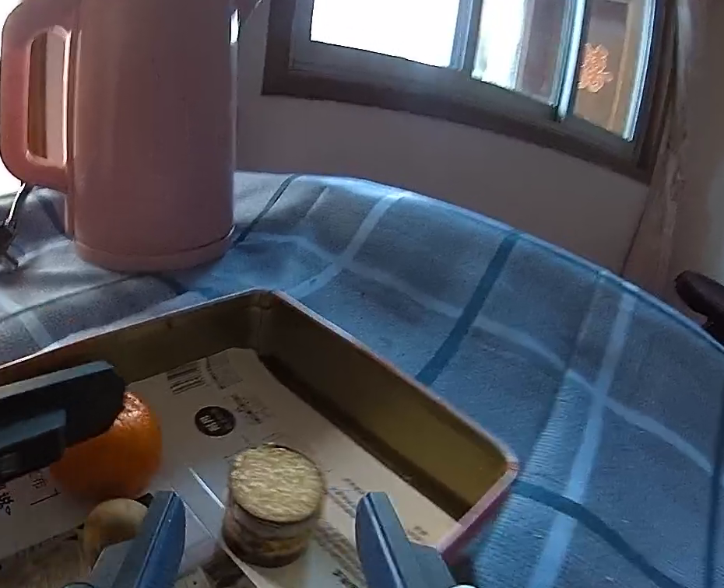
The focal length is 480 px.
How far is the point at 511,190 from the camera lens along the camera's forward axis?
154.9cm

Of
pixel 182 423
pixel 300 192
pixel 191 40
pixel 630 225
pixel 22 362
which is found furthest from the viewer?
pixel 630 225

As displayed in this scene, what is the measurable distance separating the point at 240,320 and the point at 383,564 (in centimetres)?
16.1

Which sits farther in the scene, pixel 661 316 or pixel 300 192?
pixel 300 192

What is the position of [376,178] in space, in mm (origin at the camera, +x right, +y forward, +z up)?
(46, 1276, 314)

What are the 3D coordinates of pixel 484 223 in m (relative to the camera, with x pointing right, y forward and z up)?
(0.101, 0.380, 0.059)

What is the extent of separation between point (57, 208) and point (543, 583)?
45.8cm

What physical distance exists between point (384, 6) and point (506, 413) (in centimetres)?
125.7

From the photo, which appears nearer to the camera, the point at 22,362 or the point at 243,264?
the point at 22,362

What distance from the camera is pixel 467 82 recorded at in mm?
1346

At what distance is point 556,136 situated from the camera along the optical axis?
60.58 inches

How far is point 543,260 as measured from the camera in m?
0.35

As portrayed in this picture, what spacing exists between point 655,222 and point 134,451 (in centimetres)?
239.2

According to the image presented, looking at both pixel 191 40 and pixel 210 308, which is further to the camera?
pixel 191 40

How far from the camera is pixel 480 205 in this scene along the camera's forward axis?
1.51 metres

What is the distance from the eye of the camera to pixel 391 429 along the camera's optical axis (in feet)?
0.65

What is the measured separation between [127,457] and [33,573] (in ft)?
0.18

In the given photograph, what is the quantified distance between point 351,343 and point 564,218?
69.92 inches

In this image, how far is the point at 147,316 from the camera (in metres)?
0.27

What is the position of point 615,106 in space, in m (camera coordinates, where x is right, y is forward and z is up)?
(1.163, 1.819, 0.877)

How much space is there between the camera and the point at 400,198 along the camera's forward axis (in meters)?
0.40

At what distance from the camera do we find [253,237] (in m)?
0.39

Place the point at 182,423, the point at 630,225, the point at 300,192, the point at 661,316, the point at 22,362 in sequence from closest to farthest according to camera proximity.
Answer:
the point at 22,362 → the point at 182,423 → the point at 661,316 → the point at 300,192 → the point at 630,225
